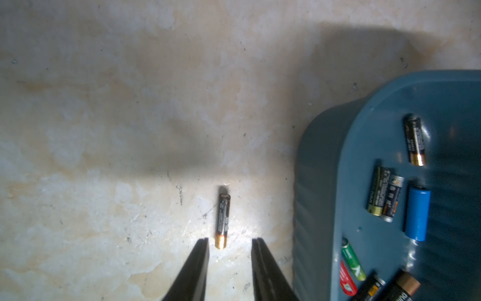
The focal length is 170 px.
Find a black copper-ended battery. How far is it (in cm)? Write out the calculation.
Pixel: (223, 219)
Endpoints: (220, 249), (225, 192)
Apparent size = sqrt((225 - 220)^2 + (249 - 192)^2) = 57 px
True size ≈ 4.5 cm
Depth = focal length * true size / apparent size = 170 * 4.5 / 57 = 13.4 cm
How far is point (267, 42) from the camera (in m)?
0.137
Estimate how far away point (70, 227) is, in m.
0.132
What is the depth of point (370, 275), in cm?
17.5
